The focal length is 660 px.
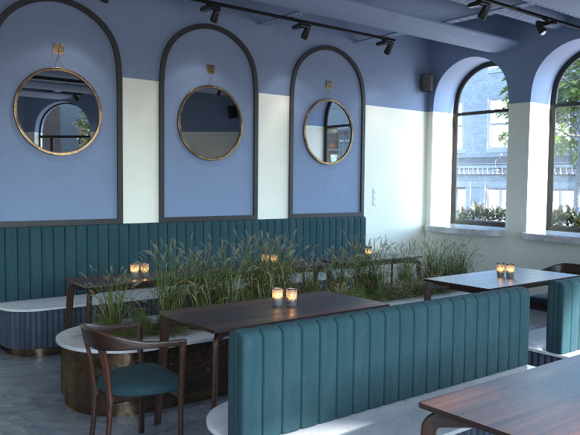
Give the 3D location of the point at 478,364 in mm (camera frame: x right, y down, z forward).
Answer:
(1122, 874, 3897)

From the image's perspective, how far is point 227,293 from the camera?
5.34m

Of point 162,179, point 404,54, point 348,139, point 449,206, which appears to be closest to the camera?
point 162,179

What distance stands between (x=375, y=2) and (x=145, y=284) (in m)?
4.82

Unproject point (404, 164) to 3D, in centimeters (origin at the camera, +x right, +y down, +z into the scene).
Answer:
(167, -77, 961)

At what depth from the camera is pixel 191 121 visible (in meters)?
7.43

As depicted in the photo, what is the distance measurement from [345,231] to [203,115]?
2.56m

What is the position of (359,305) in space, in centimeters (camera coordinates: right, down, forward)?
(49, 61, 461)

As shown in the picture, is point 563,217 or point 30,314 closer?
point 30,314

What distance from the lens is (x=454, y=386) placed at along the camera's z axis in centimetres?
377

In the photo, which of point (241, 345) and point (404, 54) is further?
point (404, 54)

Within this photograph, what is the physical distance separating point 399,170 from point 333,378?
668cm

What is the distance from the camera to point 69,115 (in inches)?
260

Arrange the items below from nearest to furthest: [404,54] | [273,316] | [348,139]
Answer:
[273,316]
[348,139]
[404,54]

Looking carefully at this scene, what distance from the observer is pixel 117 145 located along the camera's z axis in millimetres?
6920

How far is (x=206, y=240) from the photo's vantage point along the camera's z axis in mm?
7553

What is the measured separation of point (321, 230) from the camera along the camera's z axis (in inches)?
338

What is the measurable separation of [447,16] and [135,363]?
6680mm

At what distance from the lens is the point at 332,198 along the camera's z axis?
8.78m

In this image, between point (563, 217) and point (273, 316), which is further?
point (563, 217)

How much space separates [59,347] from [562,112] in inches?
267

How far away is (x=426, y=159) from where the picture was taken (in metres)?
9.88

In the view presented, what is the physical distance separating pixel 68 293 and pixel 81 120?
1.90 m
